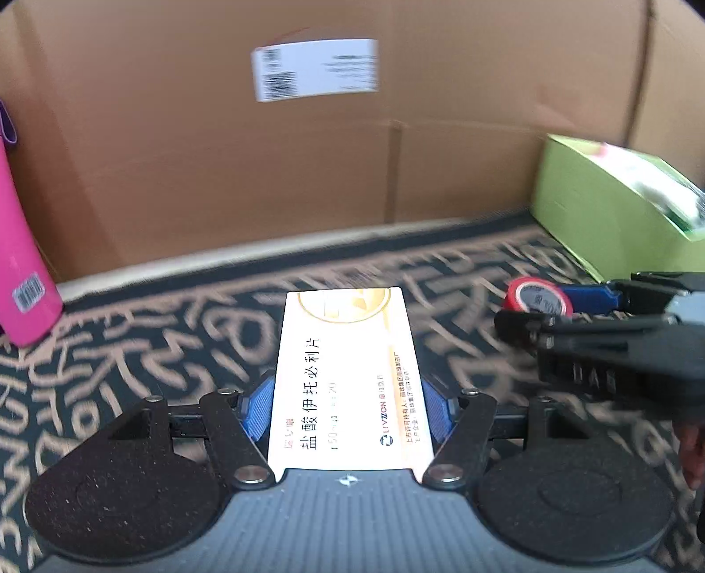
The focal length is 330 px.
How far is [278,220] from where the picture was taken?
262 millimetres

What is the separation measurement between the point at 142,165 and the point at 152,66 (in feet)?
0.25

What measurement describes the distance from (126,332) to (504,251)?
1.018 ft

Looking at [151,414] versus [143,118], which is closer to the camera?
[151,414]

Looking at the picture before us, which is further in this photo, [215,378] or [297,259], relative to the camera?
[297,259]

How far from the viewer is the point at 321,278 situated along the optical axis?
0.778 feet

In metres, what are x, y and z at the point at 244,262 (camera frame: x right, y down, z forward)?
(-0.085, -0.020, 0.251)

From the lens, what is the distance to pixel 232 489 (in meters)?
0.05

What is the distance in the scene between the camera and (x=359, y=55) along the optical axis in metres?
0.19

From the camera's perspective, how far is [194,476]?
53mm

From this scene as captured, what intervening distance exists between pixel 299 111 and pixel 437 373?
0.19 meters

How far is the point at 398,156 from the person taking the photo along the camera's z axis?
0.25 m

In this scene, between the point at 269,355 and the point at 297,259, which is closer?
the point at 269,355

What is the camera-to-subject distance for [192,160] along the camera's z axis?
20.8 centimetres

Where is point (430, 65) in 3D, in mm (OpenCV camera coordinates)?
(59, -166, 202)

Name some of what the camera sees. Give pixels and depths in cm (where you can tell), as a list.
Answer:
- medicine box [348,375]
- white shipping label [315,69]: 18.9 cm
- brown cardboard wall [175,166]: 20.7 cm
- black mat [131,335]: 18.8 cm

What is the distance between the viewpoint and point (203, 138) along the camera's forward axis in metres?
0.20

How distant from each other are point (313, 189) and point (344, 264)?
0.213 feet
